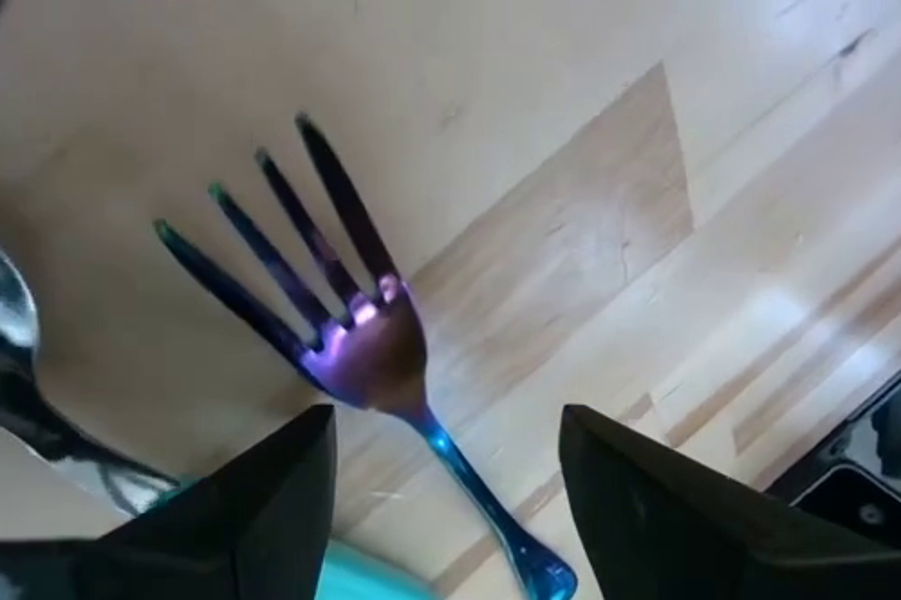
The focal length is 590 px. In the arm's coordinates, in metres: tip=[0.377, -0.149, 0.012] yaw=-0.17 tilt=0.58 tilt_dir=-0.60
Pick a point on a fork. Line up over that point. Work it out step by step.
Fork: pixel (363, 358)
Spot straight below the gripper: (415, 391)
Gap right in the picture ≈ -0.011 m
Gap up in the picture ≈ 0.012 m
Picture right, in the arm's axes = (cos(yaw), sin(yaw)) = (cos(-0.17), sin(-0.17)) = (0.986, -0.169)
Picture up, in the arm's axes = (-sin(yaw), cos(yaw)) = (0.169, 0.986)
Move = gap right * picture right + gap up * picture up = -0.011 * (0.986, -0.169) + 0.012 * (0.169, 0.986) = (-0.009, 0.014) m
Target = tip + move = (0.377, -0.149) + (-0.009, 0.014) = (0.368, -0.135) m
Distance to move = sqrt((-0.009)^2 + 0.014^2) = 0.017 m
Lined up to begin with (within 0.02 m)? 0.017 < 0.02, so yes
